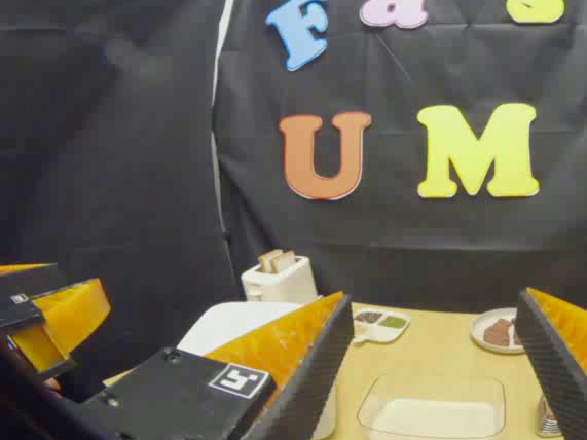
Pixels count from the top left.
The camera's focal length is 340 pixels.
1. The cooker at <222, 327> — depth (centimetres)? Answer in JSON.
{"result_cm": 56.2}
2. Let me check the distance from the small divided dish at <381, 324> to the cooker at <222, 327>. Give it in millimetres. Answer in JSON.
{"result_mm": 447}
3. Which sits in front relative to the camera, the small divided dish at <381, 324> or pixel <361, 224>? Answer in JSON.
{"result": "small divided dish at <381, 324>"}
